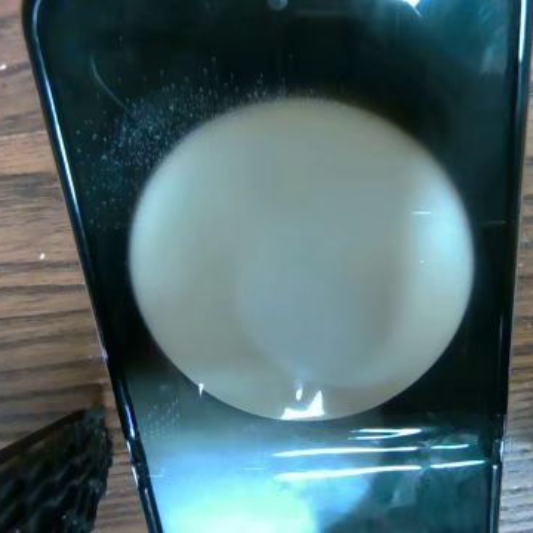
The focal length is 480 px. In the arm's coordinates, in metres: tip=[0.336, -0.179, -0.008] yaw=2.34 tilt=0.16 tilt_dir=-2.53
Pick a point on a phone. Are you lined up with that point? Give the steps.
Phone: at (292, 481)
Spot straight below the gripper: (332, 437)
Error right in the image ≈ -0.008 m
Error up in the image ≈ -0.009 m
Image right, in the arm's axes = (cos(yaw), sin(yaw)) = (cos(2.34), sin(2.34)) = (-0.696, 0.718)
Image up, in the arm's axes = (-sin(yaw), cos(yaw)) = (-0.718, -0.696)
Move = error right * image right + error up * image up = -0.008 * (-0.696, 0.718) + (-0.009) * (-0.718, -0.696) = (0.012, 0.001) m
Target = tip + move = (0.336, -0.179) + (0.012, 0.001) = (0.348, -0.178) m
Length of the move = sqrt(0.012^2 + 0.001^2) = 0.012 m
Lined up (within 0.02 m)? 0.012 < 0.02, so yes
